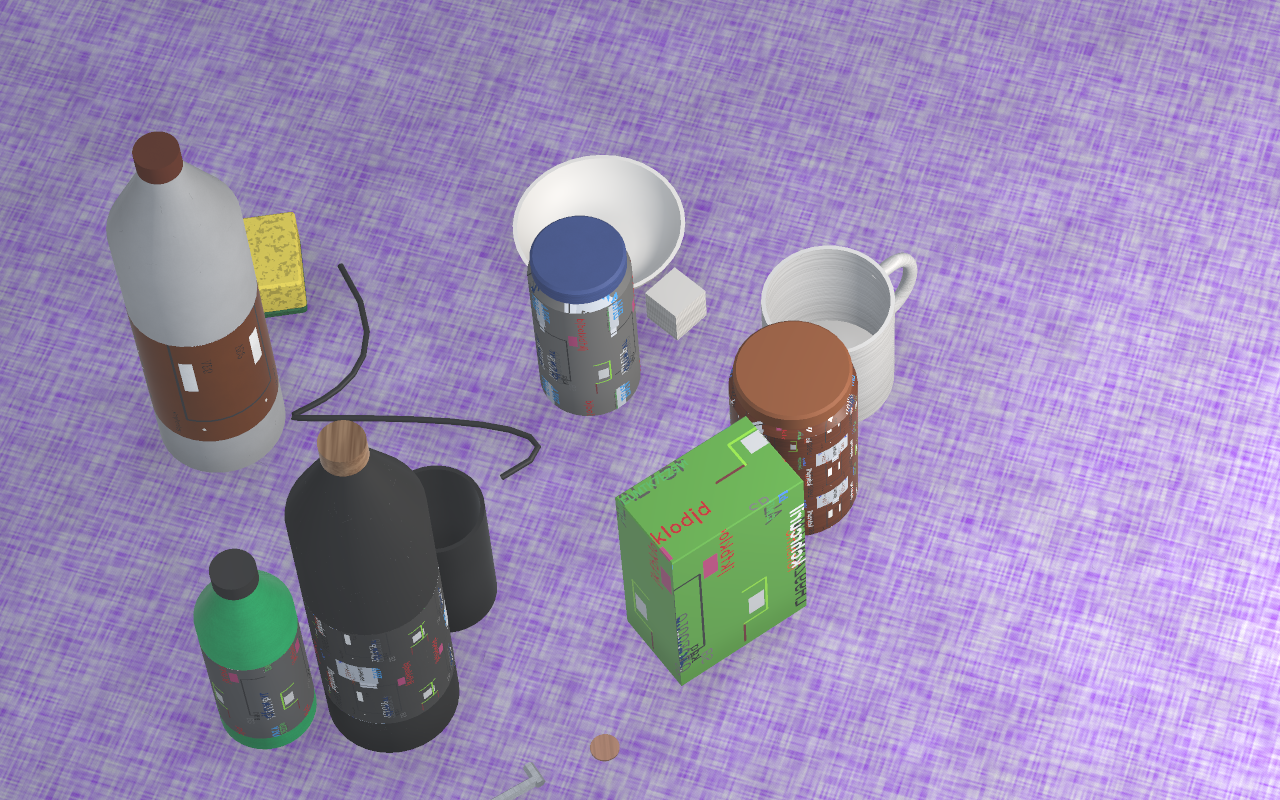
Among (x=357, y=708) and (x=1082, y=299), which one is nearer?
(x=357, y=708)

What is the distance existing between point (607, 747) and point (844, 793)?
0.519ft

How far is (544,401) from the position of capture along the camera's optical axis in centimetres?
277.4

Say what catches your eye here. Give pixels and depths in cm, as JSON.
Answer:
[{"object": "box", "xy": [713, 550], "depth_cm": 253.4}, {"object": "bowl", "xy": [612, 201], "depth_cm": 285.7}]

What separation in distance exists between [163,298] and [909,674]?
1.796 feet

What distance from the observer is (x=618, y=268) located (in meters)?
2.648

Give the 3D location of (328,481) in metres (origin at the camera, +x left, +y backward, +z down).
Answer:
(0.187, -2.407, 0.049)

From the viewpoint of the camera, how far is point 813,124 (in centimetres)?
289.4

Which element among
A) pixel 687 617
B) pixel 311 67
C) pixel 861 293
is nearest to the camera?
pixel 687 617

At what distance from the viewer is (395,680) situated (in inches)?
100.40

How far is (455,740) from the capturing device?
263.1cm

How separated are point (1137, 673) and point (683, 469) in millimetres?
339

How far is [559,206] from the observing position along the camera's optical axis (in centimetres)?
285.3

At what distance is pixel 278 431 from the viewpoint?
2.762m

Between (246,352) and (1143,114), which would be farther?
(1143,114)

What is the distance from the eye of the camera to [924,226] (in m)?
2.840

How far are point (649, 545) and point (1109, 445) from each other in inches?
14.83

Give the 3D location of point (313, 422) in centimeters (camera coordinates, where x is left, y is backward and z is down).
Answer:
(22.6, -277.3, 1.6)
